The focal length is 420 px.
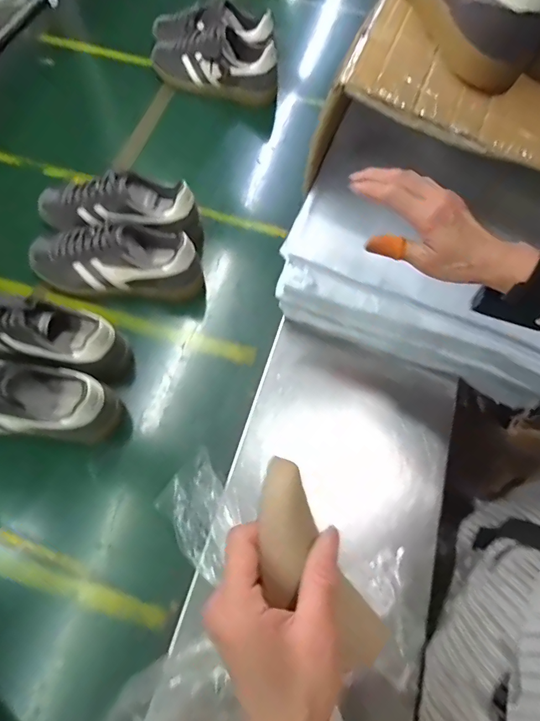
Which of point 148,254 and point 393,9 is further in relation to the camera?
point 148,254

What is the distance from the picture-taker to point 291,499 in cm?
27.1

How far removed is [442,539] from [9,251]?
0.991 metres

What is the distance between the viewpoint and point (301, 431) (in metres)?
0.568

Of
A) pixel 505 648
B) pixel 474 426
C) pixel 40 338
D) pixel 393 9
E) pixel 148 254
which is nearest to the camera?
pixel 505 648

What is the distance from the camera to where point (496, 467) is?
869mm

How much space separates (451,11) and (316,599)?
1.742 ft

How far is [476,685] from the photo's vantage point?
322mm

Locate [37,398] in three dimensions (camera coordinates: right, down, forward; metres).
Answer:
(-0.307, 0.051, 0.550)

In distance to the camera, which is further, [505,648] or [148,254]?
[148,254]

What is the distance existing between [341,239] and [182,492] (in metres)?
0.375

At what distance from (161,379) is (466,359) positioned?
422 millimetres

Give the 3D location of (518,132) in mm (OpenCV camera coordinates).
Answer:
(252, -231, 423)

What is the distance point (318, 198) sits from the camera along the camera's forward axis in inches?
22.09

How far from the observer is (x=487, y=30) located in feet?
1.276

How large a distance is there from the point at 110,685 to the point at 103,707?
0.024 m

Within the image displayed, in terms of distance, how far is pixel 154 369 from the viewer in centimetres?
61.8

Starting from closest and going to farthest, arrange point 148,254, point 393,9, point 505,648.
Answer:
point 505,648, point 393,9, point 148,254

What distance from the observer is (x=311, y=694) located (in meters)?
0.215

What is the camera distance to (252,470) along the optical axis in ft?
1.732

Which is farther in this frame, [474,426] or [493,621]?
[474,426]

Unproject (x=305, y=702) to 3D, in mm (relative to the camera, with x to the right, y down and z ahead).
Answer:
(18, 174, 212)

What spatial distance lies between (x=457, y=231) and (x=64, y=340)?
0.520m
